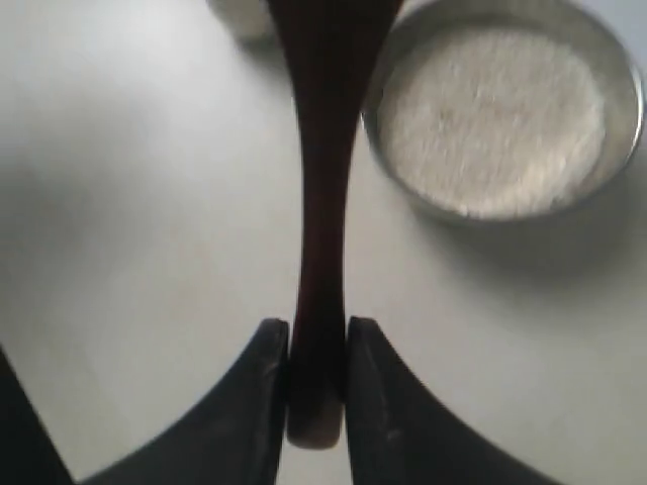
Q: is pixel (x=182, y=26) nearer to camera compared to pixel (x=263, y=316)
Return JSON.
A: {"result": false}
Q: Which would the camera see as farther away: the bowl @ (x=619, y=162) or the spoon @ (x=324, y=202)? Return JSON.
A: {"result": "bowl"}
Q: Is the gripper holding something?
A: Yes, the gripper is holding something.
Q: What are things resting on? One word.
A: Table
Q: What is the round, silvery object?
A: A metal bowl
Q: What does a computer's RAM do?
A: RAM temporarily stores the data and programs a computer is currently using.
